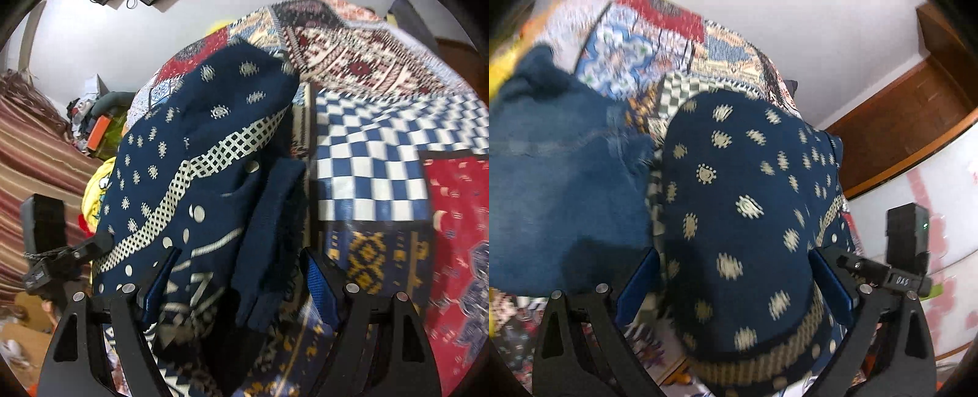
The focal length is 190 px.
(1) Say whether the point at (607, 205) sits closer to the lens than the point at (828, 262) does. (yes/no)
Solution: no
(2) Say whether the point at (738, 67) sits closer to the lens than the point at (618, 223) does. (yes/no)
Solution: no
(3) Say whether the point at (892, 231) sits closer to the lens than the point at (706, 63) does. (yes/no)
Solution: yes
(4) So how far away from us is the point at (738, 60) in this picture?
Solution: I'd say 32.1 centimeters.
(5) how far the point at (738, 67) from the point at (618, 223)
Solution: Somewhere around 35.1 centimeters.
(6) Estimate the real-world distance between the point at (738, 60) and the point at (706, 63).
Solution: Just about 7.8 centimeters.
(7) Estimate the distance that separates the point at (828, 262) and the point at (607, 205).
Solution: Close to 15.2 centimeters.
